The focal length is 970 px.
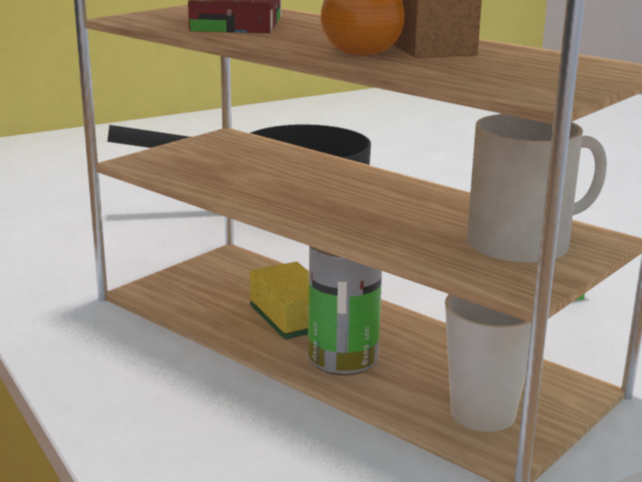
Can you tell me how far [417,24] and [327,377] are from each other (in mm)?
322

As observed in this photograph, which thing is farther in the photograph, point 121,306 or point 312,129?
point 312,129

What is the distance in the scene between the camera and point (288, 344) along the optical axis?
92.9 cm

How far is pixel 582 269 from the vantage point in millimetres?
748

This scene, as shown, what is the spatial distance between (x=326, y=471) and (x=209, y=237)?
50.0 cm

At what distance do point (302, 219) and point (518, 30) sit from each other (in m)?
1.398

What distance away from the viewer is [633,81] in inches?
27.95

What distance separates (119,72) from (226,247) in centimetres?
62.7

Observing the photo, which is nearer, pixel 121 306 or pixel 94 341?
pixel 94 341

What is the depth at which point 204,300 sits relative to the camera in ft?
3.334

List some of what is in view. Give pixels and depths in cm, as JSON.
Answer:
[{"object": "box", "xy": [233, 15], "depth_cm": 86.2}, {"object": "sponge", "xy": [282, 297], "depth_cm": 93.1}, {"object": "can", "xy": [343, 314], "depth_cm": 84.8}, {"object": "mug", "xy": [522, 185], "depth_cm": 73.7}]

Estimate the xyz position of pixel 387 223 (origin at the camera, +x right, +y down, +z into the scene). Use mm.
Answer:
(57, -15, 832)

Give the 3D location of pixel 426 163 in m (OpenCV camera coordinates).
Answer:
(0.163, -0.119, 1.487)

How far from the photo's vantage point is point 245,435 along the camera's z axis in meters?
0.798

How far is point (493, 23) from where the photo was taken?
6.718ft

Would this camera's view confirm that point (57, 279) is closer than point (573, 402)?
No

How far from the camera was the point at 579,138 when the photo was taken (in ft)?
2.427

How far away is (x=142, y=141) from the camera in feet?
3.954
